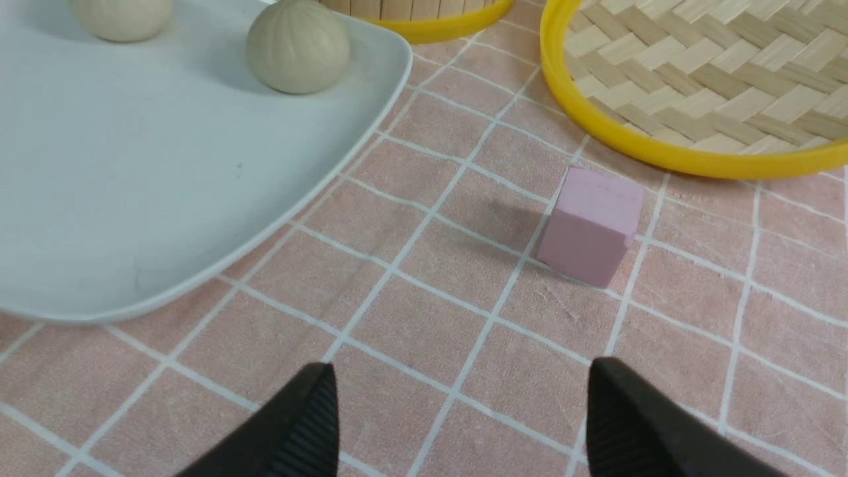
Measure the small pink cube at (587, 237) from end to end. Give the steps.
Real span ≈ 4.8 cm
Endpoints: (572, 277), (612, 176)
Span in the image = √((612 − 572)² + (277 − 176)²) = 109 px
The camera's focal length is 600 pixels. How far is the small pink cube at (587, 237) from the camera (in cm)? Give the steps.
Depth = focal length × real span / span in the image = 600 × 4.8 / 109 = 26.4 cm
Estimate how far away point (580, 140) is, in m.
0.339
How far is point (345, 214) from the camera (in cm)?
27.7
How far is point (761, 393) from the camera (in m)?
0.243
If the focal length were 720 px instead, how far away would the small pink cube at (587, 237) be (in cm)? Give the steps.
Depth = focal length × real span / span in the image = 720 × 4.8 / 109 = 31.7 cm
